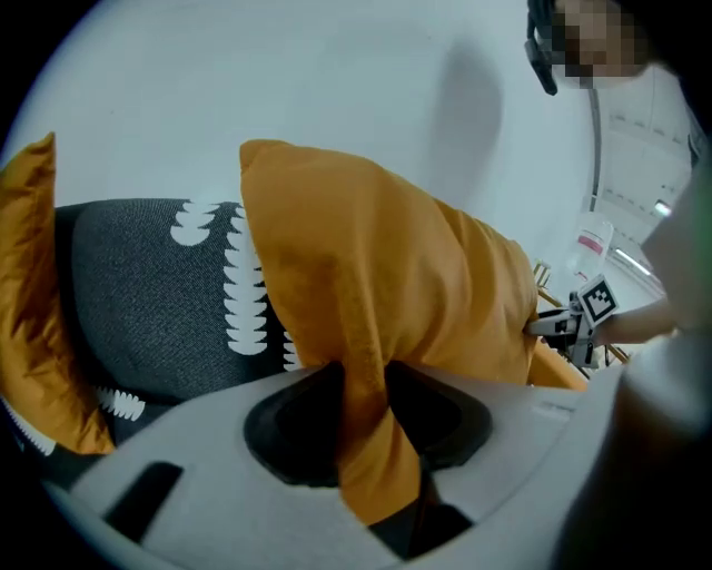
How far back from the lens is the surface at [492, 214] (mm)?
around 355 millimetres
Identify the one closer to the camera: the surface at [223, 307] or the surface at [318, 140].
the surface at [223, 307]
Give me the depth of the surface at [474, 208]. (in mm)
around 321 millimetres
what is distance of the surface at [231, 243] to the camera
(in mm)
around 141 millimetres
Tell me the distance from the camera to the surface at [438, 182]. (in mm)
around 257 millimetres
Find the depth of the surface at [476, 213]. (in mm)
around 331 millimetres
